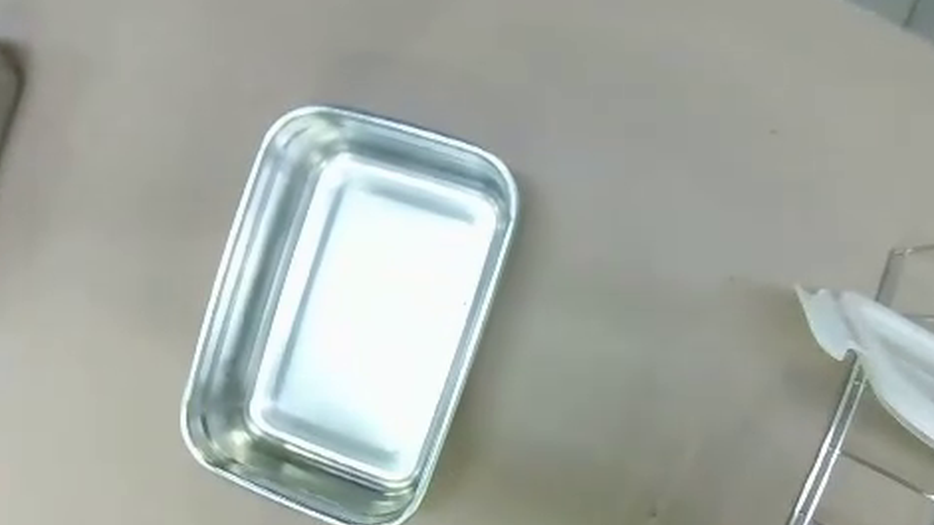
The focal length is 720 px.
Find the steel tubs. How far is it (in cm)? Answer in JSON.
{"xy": [365, 308], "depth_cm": 37.2}
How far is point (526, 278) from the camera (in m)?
0.359
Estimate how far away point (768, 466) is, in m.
0.341
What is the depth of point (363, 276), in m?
0.372
